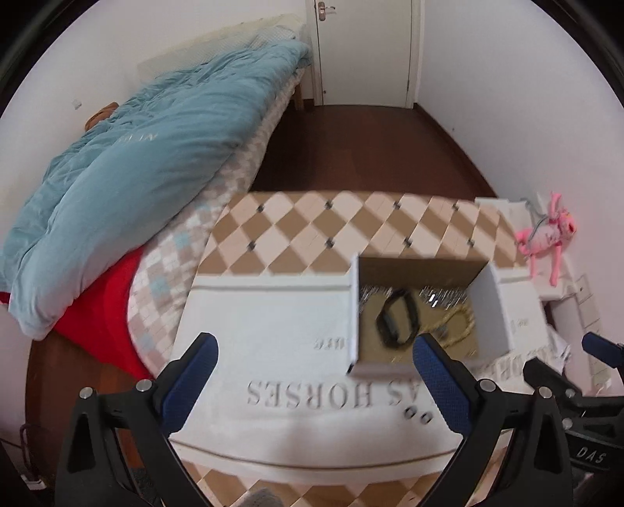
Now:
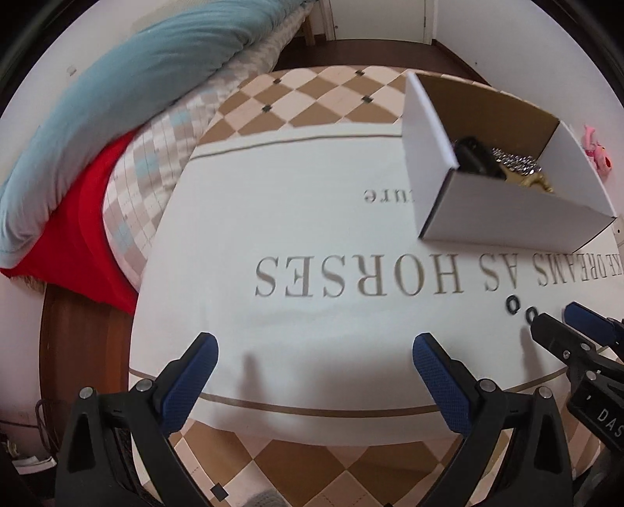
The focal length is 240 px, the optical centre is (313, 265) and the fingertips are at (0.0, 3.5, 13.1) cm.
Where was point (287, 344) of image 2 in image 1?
[265, 431]
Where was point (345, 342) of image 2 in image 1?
[298, 432]
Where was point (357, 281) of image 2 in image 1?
[306, 399]
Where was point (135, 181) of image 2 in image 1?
[152, 301]
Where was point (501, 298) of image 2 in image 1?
[401, 409]
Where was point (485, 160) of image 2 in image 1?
[410, 307]
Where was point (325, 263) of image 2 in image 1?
[289, 387]
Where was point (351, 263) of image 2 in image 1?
[304, 388]
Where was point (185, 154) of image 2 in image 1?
[188, 276]
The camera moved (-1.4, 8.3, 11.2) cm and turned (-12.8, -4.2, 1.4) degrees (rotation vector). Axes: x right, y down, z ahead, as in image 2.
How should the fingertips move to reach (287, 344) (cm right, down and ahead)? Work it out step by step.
Same point in image 1: (265, 431)
Lens distortion: too large to triangulate
Depth by eye ~ 14.5 cm
Right of the camera ~ -1.6 cm
Down from the camera ~ 5.0 cm
Offset = (right, down, depth) - fingertips = (-1.6, 5.0, 14.5) - (0.0, 3.5, 13.1) = (-1.6, 1.5, 1.4) cm
If I closed now, would that point be between the fingertips? no
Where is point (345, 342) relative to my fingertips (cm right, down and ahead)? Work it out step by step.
Same point in image 1: (298, 432)
Lens distortion: too large to triangulate
Depth by eye ~ 14.0 cm
Right of the camera ~ 2.0 cm
Down from the camera ~ 4.7 cm
Offset = (right, down, depth) - fingertips = (2.0, 4.7, 14.0) - (0.0, 3.5, 13.1) = (2.0, 1.2, 0.9) cm
If I closed now, would that point be between the fingertips? maybe
